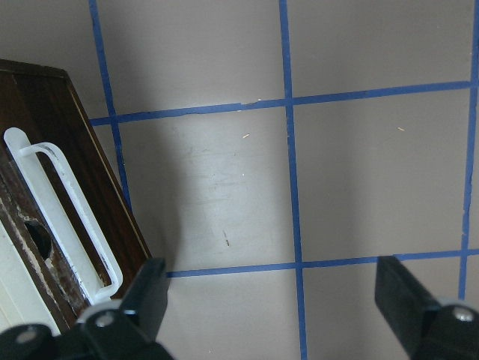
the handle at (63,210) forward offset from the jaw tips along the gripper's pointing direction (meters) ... 0.185
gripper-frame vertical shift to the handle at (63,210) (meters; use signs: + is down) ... 0.033
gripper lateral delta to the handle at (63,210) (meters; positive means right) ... -0.198
